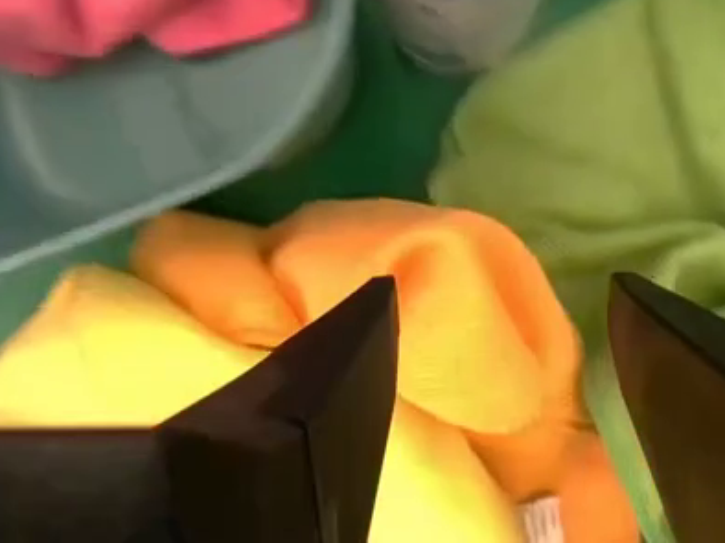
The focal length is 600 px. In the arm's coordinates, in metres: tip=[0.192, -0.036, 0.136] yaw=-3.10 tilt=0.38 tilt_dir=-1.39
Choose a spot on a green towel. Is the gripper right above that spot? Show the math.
Green towel: pixel (722, 157)
Where the gripper would land: (492, 284)
Error right in the image ≈ 0.096 m
Error up in the image ≈ 0.044 m
Image right, in the arm's axes = (cos(yaw), sin(yaw)) = (cos(-3.10), sin(-3.10)) = (-0.999, -0.042)
Image up, in the arm's axes = (-sin(yaw), cos(yaw)) = (0.042, -0.999)
Move = error right × image right + error up × image up = 0.096 × (-0.999, -0.042) + 0.044 × (0.042, -0.999) = (-0.094, -0.048) m
Goal = tip + move = (0.192, -0.036) + (-0.094, -0.048) = (0.098, -0.084) m
Length of the move = √((-0.094)² + (-0.048)²) = 0.106 m
Lined up (within 0.02 m)? 0.106 ≥ 0.02, so no
